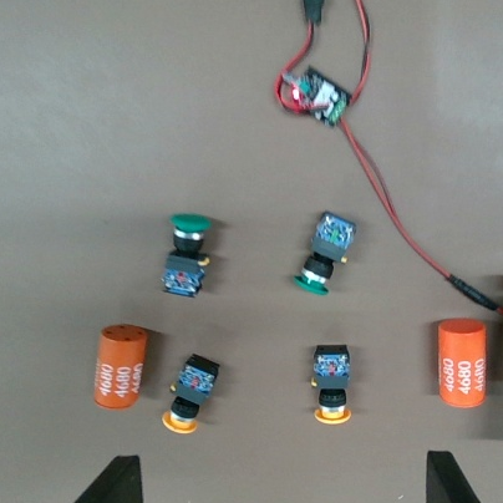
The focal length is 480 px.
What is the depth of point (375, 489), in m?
0.564
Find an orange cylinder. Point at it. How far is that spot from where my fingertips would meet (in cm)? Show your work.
Where the fingertips would meet: pixel (287, 464), depth: about 16.4 cm
Orange cylinder: pixel (123, 341), depth: about 48.9 cm
Forward = object depth - fingertip depth = 48.9 - 16.4 = 32.5 cm
Right of the fingertips: about -18.7 cm
Down from the fingertips: about -0.1 cm
Total distance = sqrt(forward^2 + right^2 + down^2) = sqrt(32.5^2 + (-18.7)^2 + (-0.1)^2) = 37.5 cm
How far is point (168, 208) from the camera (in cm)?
49.3
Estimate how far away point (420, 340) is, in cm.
51.7
